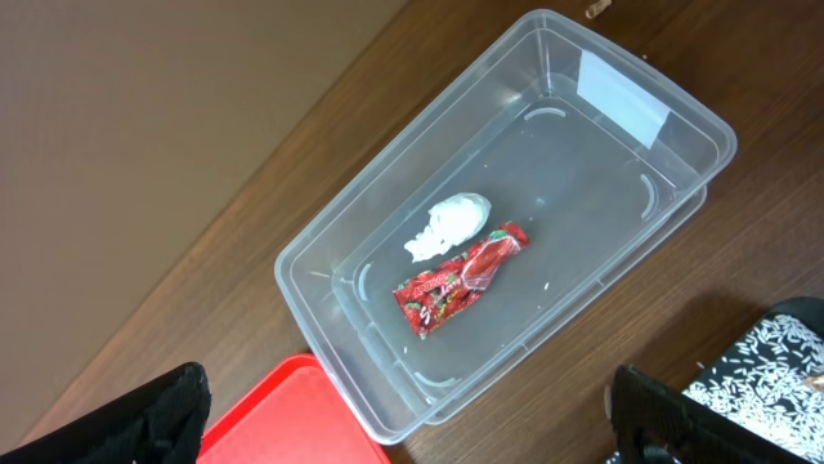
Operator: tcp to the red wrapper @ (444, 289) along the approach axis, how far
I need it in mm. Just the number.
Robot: 264
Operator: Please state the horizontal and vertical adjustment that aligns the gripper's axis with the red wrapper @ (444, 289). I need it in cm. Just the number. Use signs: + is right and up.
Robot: [3.3, -14.3]
